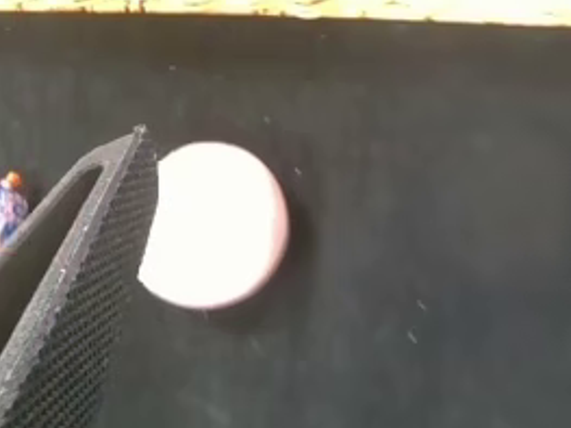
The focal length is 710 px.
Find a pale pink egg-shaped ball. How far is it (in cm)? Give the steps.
Location: (218, 237)
Edge pixels: (203, 308), (233, 146)
Span in pixels = √((233 - 203)² + (308 - 146)²) = 165 px
Actual span ≈ 6.9 cm
Distance = focal length × actual span / span in pixels = 710 × 6.9 / 165 = 29.7 cm
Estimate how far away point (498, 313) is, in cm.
31.0
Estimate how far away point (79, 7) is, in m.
0.343
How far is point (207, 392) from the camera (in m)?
0.316
